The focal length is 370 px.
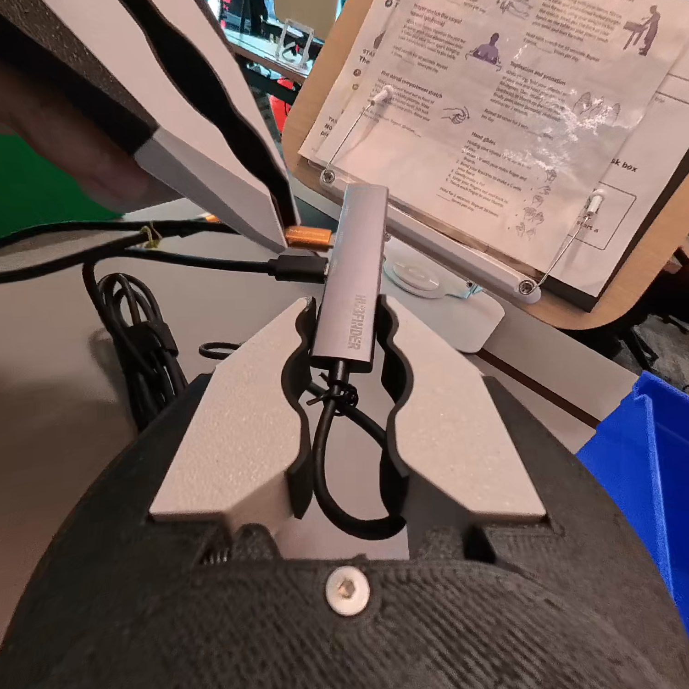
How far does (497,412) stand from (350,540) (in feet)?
0.516

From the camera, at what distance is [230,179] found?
4.90 inches

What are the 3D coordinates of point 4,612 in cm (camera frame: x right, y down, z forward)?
(-12.8, 10.1, 14.5)

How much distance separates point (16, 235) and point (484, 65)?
38.5 cm

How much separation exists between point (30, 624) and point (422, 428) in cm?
6.8

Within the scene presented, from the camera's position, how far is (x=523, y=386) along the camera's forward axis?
1.226ft

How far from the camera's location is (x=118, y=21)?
0.099 meters

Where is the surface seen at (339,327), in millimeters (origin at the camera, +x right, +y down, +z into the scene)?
(-1, -6, 128)

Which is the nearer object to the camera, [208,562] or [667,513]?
[208,562]

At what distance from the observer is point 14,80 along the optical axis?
0.099m

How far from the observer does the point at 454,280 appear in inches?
19.29

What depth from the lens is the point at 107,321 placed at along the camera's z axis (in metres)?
0.228

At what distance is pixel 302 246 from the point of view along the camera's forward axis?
0.160 m

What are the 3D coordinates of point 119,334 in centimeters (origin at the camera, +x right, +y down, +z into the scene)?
(-13.6, -0.7, 22.6)

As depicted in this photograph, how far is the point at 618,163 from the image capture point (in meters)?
0.278

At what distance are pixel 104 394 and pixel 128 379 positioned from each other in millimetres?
15

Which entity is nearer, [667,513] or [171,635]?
[171,635]

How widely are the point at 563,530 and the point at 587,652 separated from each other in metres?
0.019

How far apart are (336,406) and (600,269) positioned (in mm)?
275

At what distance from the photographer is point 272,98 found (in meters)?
3.116
